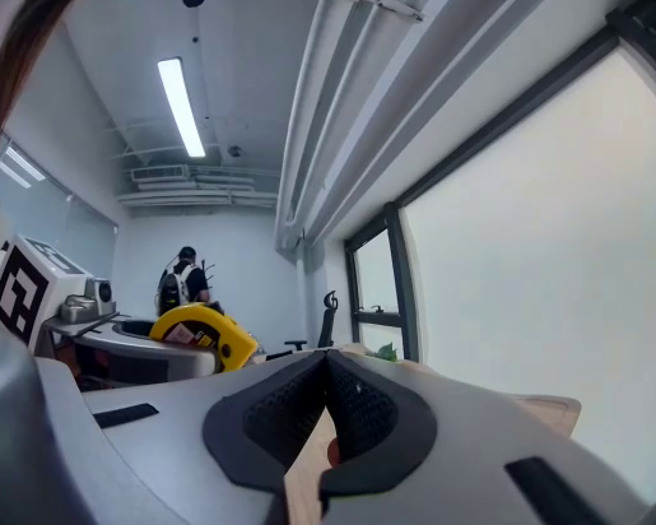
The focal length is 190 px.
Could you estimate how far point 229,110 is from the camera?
184.1cm

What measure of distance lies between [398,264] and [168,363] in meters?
1.406

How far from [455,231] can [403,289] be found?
533 millimetres

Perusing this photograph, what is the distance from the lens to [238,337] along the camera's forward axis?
142mm

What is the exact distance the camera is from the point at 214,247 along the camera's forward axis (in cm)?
287.9

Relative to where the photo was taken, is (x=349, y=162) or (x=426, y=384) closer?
(x=426, y=384)

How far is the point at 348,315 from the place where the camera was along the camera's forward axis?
7.132 feet

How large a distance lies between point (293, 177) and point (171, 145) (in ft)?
7.777

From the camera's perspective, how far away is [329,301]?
6.213 feet

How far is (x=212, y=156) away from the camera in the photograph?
251.6 cm

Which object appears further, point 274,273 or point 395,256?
point 274,273

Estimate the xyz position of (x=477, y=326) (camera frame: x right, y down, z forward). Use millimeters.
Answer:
(787, 342, 846)

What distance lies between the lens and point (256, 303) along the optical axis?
283.3 centimetres

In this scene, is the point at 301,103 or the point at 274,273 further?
the point at 274,273

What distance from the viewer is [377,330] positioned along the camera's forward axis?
1784 millimetres

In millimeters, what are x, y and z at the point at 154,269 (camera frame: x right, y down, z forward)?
(-2864, 125, 2552)

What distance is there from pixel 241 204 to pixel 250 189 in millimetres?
304

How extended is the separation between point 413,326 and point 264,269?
2.395 metres

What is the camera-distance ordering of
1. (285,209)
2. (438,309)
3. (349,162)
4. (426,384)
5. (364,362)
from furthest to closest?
(285,209)
(349,162)
(438,309)
(364,362)
(426,384)

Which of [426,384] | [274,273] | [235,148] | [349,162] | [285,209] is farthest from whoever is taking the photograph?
[274,273]

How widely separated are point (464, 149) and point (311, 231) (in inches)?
80.22

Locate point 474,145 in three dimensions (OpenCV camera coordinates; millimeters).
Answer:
(724, -572, 727)

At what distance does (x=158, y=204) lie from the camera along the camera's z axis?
2566 millimetres
